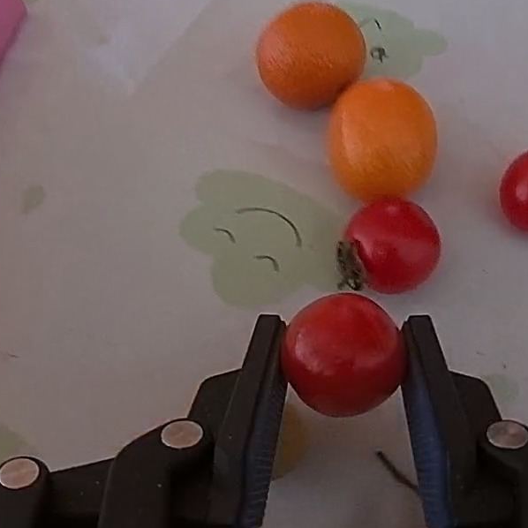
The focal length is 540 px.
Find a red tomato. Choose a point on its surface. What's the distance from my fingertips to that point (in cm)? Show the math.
Where the fingertips would meet: pixel (347, 336), depth ~ 12.9 cm
Red tomato: pixel (342, 349), depth ~ 10.4 cm
Forward = object depth - fingertip depth = 10.4 - 12.9 = -2.5 cm
Right of the fingertips ~ -0.1 cm
Down from the fingertips ~ -0.4 cm
Straight-line distance = sqrt(forward**2 + right**2 + down**2) = sqrt((-2.5)**2 + (-0.1)**2 + (-0.4)**2) = 2.5 cm
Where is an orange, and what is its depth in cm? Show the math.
Location: (380, 138)
Edge pixels: (327, 139), (436, 139)
Size in pixels = 436 - 327 = 109 px
True size ~ 3.4 cm
Depth = focal length * true size / size in pixels = 540 * 3.4 / 109 = 16.8 cm
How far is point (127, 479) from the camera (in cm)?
6.7
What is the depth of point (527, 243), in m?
0.168
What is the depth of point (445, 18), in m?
0.227
